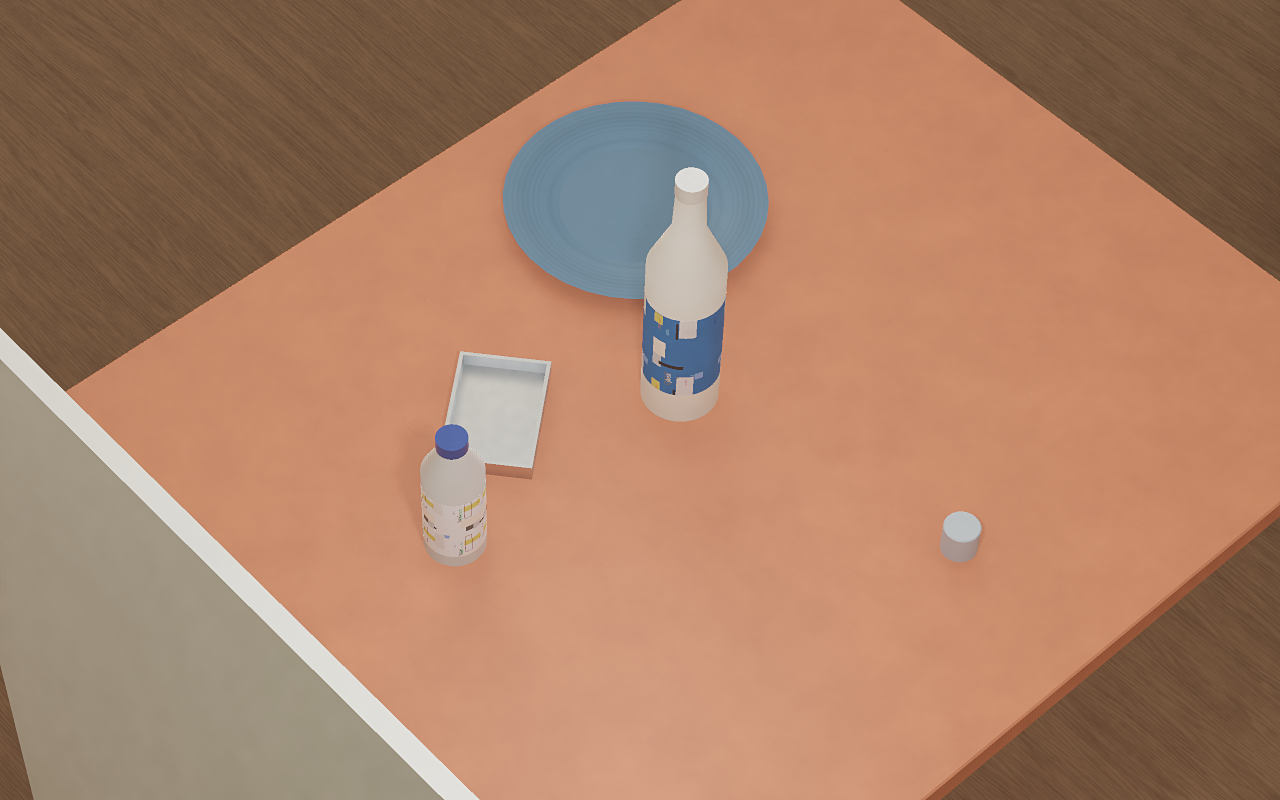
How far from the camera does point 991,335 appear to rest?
3007mm

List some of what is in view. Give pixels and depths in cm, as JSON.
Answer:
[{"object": "bottle", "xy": [453, 499], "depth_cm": 273.7}, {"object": "tray", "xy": [501, 409], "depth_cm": 293.0}]

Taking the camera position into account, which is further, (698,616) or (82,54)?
(82,54)

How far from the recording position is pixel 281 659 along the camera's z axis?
2.456 meters

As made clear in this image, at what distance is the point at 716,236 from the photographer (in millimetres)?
3067

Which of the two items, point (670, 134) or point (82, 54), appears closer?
point (670, 134)

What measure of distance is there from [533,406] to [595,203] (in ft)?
0.881

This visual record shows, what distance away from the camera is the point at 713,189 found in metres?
3.111

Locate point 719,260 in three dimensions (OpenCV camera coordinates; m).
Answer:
(0.073, -0.127, 2.789)

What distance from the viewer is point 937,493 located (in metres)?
2.885

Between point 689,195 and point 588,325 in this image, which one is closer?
point 689,195

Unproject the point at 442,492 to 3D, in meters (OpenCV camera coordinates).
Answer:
(-0.177, 0.083, 2.732)

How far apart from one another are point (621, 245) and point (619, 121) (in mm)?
164

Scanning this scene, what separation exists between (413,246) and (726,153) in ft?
1.112

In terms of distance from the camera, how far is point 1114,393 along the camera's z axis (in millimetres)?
2966

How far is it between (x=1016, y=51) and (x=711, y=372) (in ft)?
5.570

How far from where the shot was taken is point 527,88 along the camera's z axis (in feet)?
14.350

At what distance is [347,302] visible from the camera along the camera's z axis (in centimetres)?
301.2
